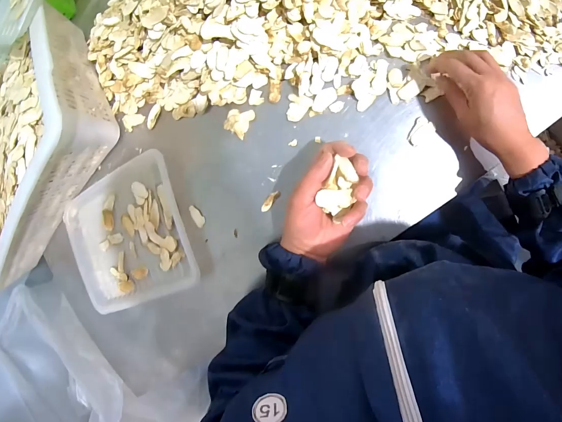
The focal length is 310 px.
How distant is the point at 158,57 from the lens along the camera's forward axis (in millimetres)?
373

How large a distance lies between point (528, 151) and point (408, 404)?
0.28m

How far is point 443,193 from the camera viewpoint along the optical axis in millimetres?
354

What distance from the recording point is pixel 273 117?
397 millimetres

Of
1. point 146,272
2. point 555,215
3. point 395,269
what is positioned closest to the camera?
point 555,215

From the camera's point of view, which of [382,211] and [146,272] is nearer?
[382,211]

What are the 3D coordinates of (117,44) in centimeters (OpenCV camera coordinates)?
(-26.6, -25.5, 38.6)

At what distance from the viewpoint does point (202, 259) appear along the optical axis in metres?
0.44

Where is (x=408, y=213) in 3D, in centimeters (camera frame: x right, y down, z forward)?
(16.1, 0.2, 37.2)

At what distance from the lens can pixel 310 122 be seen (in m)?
0.39

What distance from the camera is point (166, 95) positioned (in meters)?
0.42

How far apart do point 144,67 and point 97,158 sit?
158mm

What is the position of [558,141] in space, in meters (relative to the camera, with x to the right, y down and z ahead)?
(0.842, -0.238, 0.663)

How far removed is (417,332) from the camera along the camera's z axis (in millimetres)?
191

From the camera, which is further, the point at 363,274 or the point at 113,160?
the point at 113,160

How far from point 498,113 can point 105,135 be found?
0.52m

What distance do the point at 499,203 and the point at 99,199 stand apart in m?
0.59

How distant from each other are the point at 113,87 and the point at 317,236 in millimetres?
407

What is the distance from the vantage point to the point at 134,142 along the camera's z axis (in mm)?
449

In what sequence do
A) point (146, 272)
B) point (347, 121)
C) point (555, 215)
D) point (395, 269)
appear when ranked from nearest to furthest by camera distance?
point (555, 215)
point (395, 269)
point (347, 121)
point (146, 272)

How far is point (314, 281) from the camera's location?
14.32 inches

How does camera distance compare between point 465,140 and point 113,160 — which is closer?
point 465,140

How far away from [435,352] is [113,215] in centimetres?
48.9
